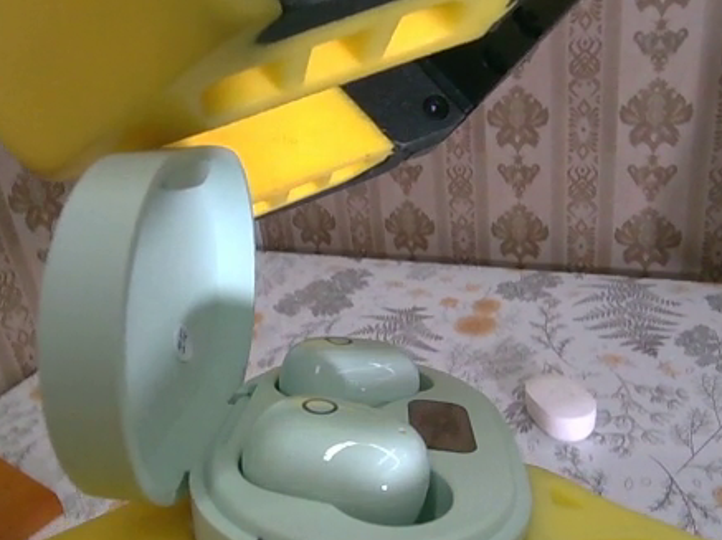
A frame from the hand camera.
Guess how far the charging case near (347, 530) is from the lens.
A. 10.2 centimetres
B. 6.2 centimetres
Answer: B. 6.2 centimetres
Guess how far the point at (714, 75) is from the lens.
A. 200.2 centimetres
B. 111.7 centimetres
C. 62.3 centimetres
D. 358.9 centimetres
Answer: C. 62.3 centimetres
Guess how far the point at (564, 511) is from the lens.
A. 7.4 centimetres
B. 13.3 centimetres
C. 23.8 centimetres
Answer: A. 7.4 centimetres
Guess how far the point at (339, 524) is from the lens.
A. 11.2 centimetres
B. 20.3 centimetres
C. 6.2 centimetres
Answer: C. 6.2 centimetres
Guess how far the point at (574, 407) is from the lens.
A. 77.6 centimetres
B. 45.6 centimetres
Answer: B. 45.6 centimetres
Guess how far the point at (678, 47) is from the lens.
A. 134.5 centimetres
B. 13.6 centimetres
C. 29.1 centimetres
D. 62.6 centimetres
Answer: D. 62.6 centimetres
